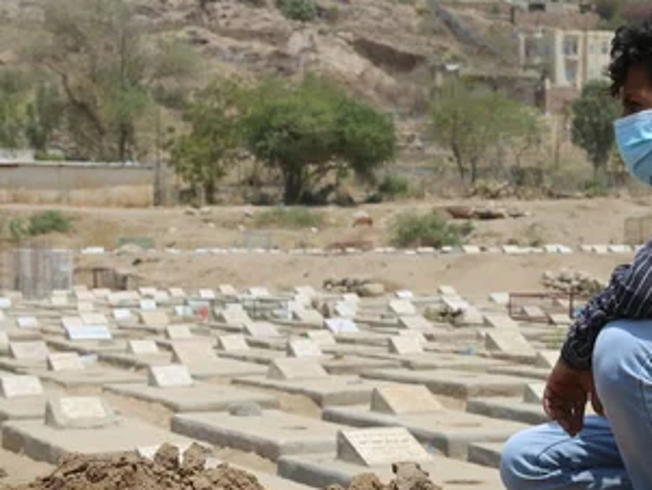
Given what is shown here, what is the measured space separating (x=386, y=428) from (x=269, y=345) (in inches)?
268

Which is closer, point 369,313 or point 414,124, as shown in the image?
point 369,313

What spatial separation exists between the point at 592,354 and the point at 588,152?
63546mm

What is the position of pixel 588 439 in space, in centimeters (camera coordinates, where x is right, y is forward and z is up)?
(61, 340, -45)

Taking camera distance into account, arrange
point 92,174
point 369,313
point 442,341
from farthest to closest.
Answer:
point 92,174 → point 369,313 → point 442,341

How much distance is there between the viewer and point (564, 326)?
16.3 meters

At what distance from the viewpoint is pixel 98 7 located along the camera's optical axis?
62.8m

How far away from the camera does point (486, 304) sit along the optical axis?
20.5 meters

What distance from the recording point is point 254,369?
452 inches

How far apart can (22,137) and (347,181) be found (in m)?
17.7

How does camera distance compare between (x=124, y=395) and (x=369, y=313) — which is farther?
(x=369, y=313)

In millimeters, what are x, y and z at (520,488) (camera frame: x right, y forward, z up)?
(454, 3429, -567)

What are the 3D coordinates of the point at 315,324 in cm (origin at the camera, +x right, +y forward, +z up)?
(-12, 1636, -87)

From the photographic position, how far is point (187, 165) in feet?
149

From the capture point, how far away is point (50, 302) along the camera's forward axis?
20.5m

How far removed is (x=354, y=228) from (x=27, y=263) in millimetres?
13481

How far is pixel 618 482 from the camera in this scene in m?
3.34

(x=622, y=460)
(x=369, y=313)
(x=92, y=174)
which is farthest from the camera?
(x=92, y=174)

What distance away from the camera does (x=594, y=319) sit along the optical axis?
10.2 feet

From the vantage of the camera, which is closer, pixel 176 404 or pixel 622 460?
pixel 622 460

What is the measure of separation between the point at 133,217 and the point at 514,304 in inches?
691

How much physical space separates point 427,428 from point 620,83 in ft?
13.9

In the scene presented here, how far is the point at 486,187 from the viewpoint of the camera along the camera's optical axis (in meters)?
49.3
